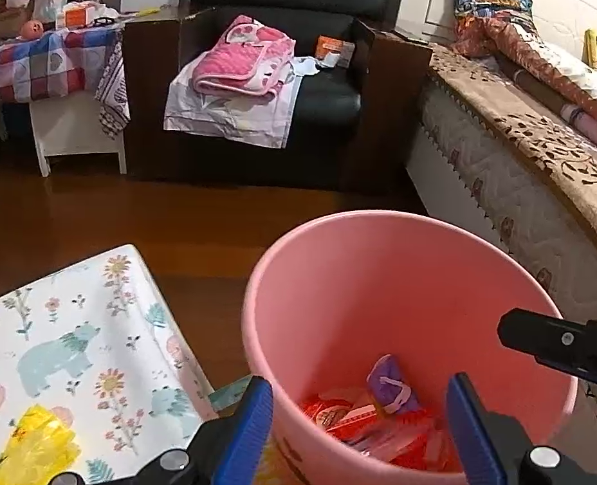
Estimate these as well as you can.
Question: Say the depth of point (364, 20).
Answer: 133.7 cm

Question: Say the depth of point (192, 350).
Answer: 82.1 cm

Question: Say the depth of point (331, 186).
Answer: 131.5 cm

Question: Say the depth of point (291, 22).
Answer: 136.1 cm

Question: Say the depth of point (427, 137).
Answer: 113.4 cm

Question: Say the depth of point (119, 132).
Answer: 115.7 cm

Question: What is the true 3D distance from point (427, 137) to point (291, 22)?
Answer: 71.7 cm

